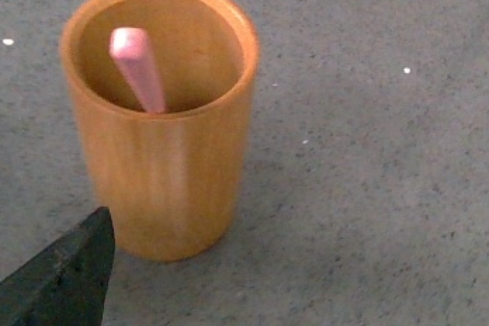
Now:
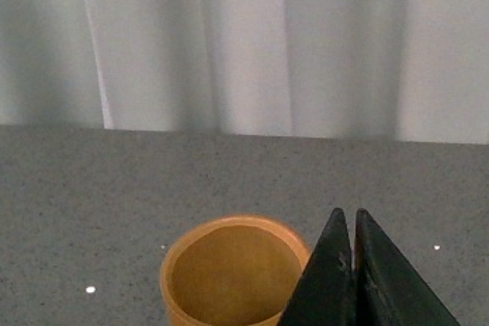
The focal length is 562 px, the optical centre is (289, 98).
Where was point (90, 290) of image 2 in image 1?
[8, 41]
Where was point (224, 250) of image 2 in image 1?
[155, 20]
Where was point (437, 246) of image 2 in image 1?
[407, 69]
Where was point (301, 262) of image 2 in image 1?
[246, 53]
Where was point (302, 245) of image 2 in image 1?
[252, 34]
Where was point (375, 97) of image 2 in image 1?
out of view
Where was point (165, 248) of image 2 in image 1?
hidden
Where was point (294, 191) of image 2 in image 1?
out of view
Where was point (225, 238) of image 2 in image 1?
[158, 5]
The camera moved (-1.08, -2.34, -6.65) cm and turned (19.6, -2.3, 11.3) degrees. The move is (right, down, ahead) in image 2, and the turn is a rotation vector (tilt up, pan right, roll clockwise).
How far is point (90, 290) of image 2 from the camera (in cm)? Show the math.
In image 1: (8, 41)
Lens distortion: small
With the camera's turn undone = (8, 41) rotated by (-19.6, 2.3, -11.3) degrees = (38, 290)
Disparity in x = 38 - 90 = -52 px
Pixels from centre = 38 - 289 = -251 px
Depth = (focal length · move right - pixels from centre · move ahead) / disparity = (562 · (-1.08) - (-251) · (-6.65)) / (-52) = (-606.96 - 1669.15) / (-52) = -2276.11 / (-52) = 43.8 cm
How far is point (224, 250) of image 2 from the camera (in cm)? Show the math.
In image 1: (155, 20)
Lens distortion: small
With the camera's turn undone = (155, 20) rotated by (-19.6, 2.3, -11.3) degrees = (183, 239)
Disparity in x = 183 - 224 = -41 px
Pixels from centre = 183 - 289 = -106 px
Depth = (focal length · move right - pixels from centre · move ahead) / disparity = (562 · (-1.08) - (-106) · (-6.65)) / (-41) = (-606.96 - 704.9) / (-41) = -1311.86 / (-41) = 32.0 cm
